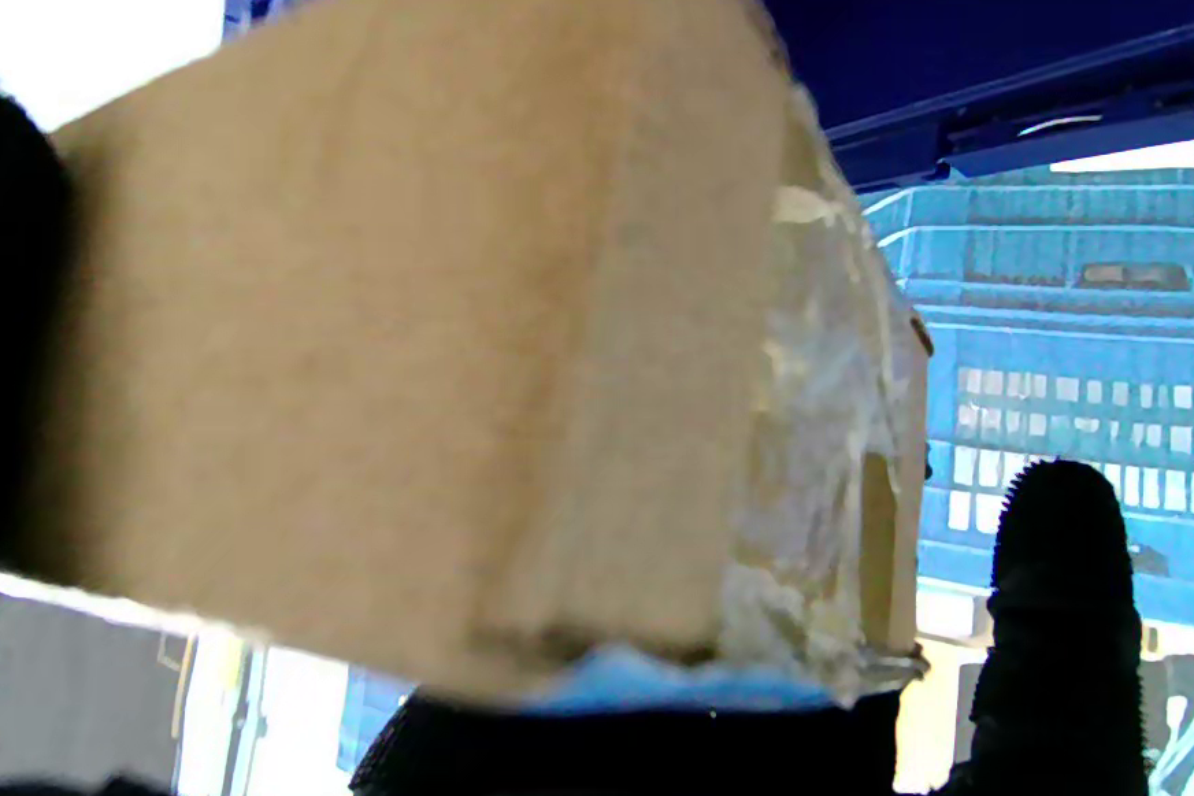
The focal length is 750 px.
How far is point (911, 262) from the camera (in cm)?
32.1
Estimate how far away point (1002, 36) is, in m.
0.198
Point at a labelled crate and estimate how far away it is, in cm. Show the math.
Pixel: (1161, 306)
Endpoints: (1136, 175), (1153, 619)
Apparent span = sqrt((1153 - 1136)**2 + (619 - 175)**2) = 444 px
Real span ~ 17.0 cm
Depth = focal length * real span / apparent span = 750 * 17.0 / 444 = 28.7 cm
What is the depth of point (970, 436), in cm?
29.4
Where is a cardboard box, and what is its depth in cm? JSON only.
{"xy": [407, 384], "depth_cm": 4.8}
